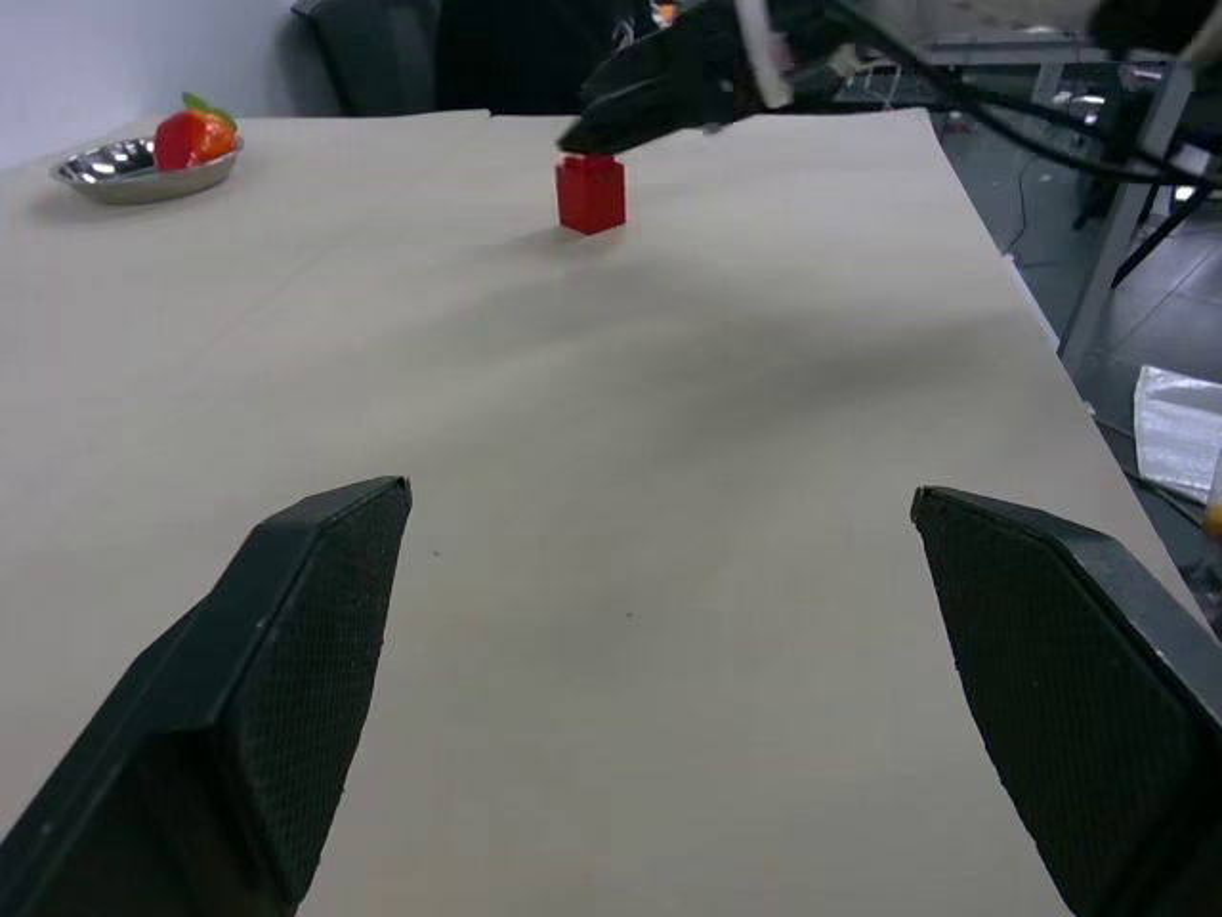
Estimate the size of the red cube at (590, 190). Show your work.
Actual size ~ 4.6 cm
Edge pixels: (590, 157), (590, 234)
Size in the image = 234 - 157 = 77 px
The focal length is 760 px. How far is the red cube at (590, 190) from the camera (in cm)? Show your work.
Distance from the camera = focal length * actual size / size in the image = 760 * 4.6 / 77 = 45.4 cm
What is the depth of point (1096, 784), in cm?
6.6
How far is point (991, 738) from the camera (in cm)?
8.2
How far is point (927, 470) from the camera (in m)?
0.269
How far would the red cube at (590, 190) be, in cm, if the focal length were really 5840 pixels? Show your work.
Distance from the camera = focal length * actual size / size in the image = 5840 * 4.6 / 77 = 348.9 cm
